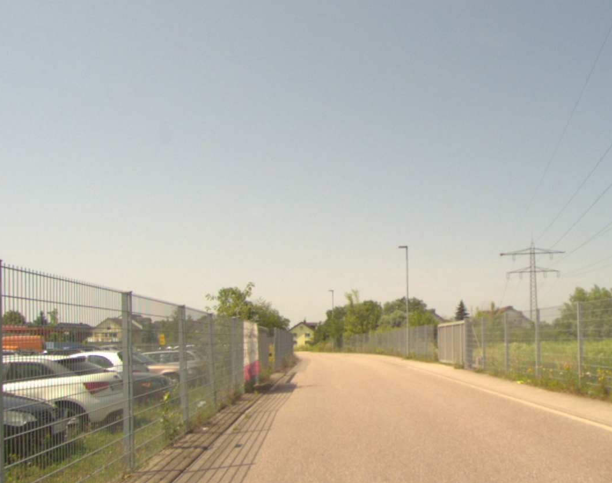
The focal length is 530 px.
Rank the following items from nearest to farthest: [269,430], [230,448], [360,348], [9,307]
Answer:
[9,307] → [230,448] → [269,430] → [360,348]

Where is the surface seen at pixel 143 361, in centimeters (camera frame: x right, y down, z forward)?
(-199, 154, 707)

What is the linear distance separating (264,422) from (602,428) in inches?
254

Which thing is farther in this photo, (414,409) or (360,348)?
(360,348)

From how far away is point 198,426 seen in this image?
923 cm

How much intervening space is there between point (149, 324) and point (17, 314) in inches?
118

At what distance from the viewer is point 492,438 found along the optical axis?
7.28m

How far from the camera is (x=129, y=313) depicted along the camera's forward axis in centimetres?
673

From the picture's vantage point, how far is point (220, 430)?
9799 millimetres

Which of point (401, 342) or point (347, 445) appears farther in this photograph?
point (401, 342)

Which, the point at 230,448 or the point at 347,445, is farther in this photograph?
the point at 230,448

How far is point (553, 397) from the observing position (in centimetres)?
1098

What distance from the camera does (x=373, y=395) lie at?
14.1 m

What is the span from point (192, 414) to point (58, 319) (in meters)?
4.77

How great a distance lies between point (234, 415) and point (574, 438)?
23.6ft

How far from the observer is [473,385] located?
1456 cm

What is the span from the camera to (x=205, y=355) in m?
10.8

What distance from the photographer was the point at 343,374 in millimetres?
22736

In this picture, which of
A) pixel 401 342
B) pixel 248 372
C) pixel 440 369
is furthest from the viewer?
pixel 401 342

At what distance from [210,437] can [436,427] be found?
3.87 meters

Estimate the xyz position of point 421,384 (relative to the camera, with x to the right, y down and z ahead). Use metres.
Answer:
(3.66, 4.48, 16.02)

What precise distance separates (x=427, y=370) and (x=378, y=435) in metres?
14.5

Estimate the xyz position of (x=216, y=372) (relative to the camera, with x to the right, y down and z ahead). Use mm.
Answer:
(-1829, 2768, 11431)
